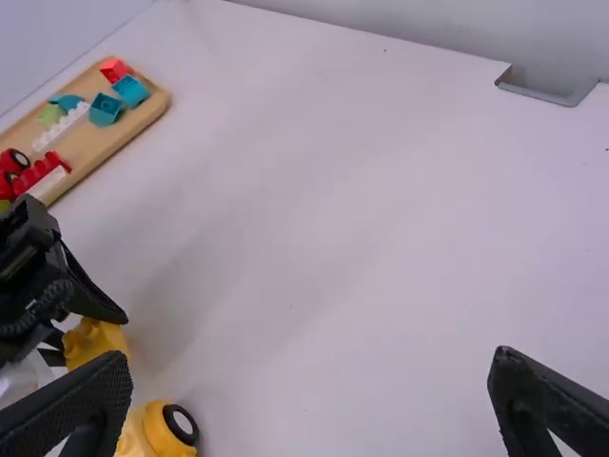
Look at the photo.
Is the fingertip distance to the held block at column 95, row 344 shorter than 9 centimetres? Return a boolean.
False

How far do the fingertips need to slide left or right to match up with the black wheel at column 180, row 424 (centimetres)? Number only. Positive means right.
-7.5

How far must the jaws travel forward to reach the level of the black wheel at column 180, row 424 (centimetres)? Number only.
7.7

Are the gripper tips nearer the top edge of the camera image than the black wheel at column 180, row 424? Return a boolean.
True

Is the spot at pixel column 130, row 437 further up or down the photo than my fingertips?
Down

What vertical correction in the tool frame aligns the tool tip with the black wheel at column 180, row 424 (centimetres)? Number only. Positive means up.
-12.4

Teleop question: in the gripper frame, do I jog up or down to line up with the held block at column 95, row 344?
down

